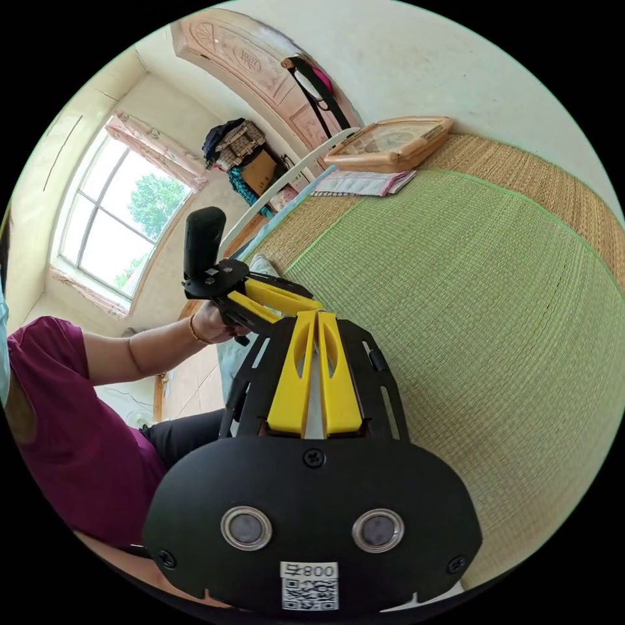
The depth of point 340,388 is 3 in.
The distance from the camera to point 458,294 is 8 in.
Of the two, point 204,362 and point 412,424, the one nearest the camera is point 412,424.
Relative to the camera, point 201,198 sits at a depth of 72 in.
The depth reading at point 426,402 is 7 in.
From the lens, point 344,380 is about 3 in away.
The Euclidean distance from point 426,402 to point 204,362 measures 80 in.
